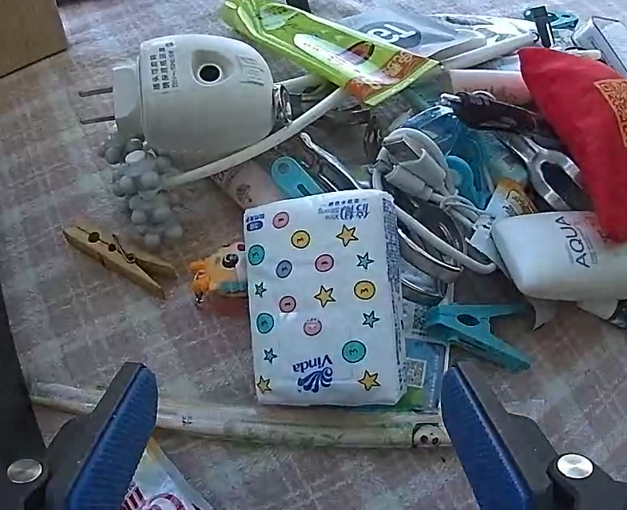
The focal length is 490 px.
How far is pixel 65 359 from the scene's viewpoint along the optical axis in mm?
190

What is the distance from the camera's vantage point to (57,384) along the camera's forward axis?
0.184 meters

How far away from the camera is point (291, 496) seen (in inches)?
6.84

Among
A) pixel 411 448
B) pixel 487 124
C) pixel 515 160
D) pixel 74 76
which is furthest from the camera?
pixel 74 76

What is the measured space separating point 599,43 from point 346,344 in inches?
11.36

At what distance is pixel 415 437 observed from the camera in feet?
0.579

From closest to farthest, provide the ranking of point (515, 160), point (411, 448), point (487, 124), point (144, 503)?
point (144, 503) < point (411, 448) < point (487, 124) < point (515, 160)

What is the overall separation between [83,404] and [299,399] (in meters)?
0.089

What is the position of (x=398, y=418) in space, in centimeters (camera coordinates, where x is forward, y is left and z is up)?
(18.0, -3.3, -6.3)

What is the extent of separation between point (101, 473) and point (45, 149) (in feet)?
0.733

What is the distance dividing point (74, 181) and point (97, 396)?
11.7 cm

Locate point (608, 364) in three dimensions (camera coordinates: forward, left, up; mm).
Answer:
(210, -148, -56)

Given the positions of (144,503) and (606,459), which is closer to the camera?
(144,503)

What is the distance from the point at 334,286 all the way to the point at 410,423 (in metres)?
0.064

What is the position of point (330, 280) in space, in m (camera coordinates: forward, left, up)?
(0.165, -0.006, -0.009)

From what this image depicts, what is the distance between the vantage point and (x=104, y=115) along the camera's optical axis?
258 millimetres

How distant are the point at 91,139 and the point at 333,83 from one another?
0.137 metres

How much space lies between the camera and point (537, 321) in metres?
0.204

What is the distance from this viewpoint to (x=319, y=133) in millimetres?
265

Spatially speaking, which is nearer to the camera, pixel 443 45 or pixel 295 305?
pixel 295 305

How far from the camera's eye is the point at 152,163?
7.27 inches

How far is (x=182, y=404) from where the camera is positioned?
185 millimetres

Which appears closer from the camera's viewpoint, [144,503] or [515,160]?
[144,503]
